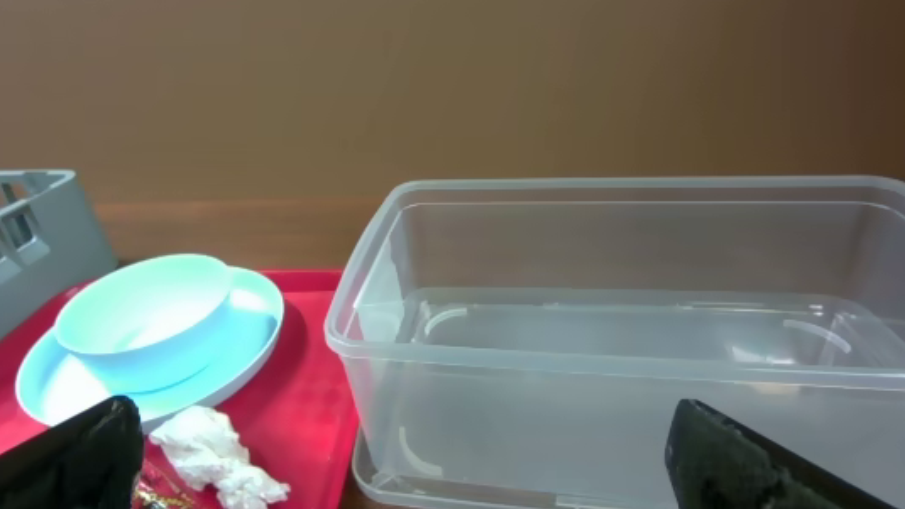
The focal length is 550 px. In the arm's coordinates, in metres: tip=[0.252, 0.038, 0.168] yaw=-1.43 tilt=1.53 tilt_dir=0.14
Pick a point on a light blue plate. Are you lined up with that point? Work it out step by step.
Light blue plate: at (58, 386)
Going straight down, the gripper lands: below the picture
Gap right in the picture ≈ -0.257 m
Gap up in the picture ≈ 0.216 m
Picture right, in the arm's axes = (cos(yaw), sin(yaw)) = (cos(-1.43), sin(-1.43)) = (0.140, -0.990)
Picture up, in the arm's axes = (-sin(yaw), cos(yaw)) = (0.990, 0.140)
Move = gap right × picture right + gap up × picture up = -0.257 × (0.140, -0.990) + 0.216 × (0.990, 0.140) = (0.178, 0.285) m
Target = tip + move = (0.252, 0.038) + (0.178, 0.285) = (0.430, 0.323) m
Distance to move = √(0.178² + 0.285²) = 0.336 m
Lined up (within 0.02 m)? 0.336 ≥ 0.02, so no
